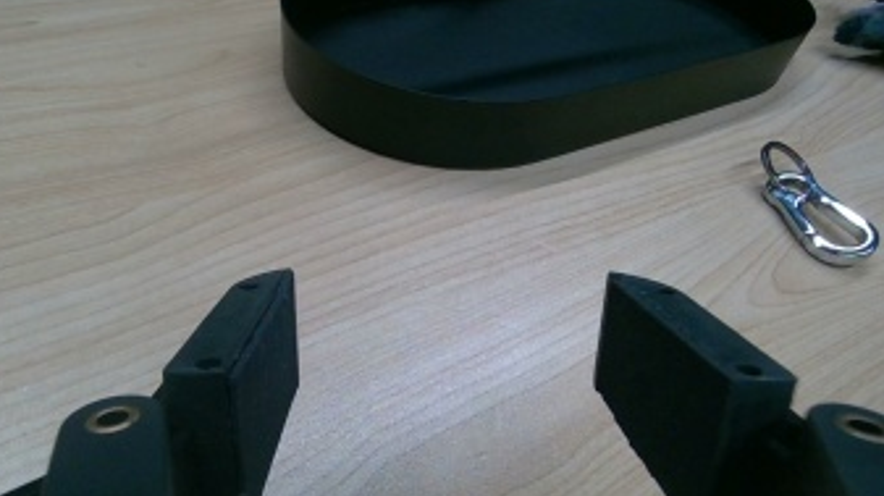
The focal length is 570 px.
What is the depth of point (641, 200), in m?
0.224
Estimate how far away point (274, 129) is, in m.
0.231
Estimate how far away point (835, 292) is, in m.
0.199
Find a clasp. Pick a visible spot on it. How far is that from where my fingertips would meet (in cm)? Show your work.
Where the fingertips would meet: at (445, 313), depth ≈ 11.2 cm
Clasp: at (822, 208), depth ≈ 22.3 cm
Ahead = object depth − fingertip depth = 22.3 − 11.2 = 11.1 cm
Right of the fingertips ≈ 16.0 cm
Down from the fingertips ≈ -3.5 cm
Straight-line distance = √(ahead² + right² + down²) = √(11.1² + 16.0² + (-3.5)²) = 19.8 cm
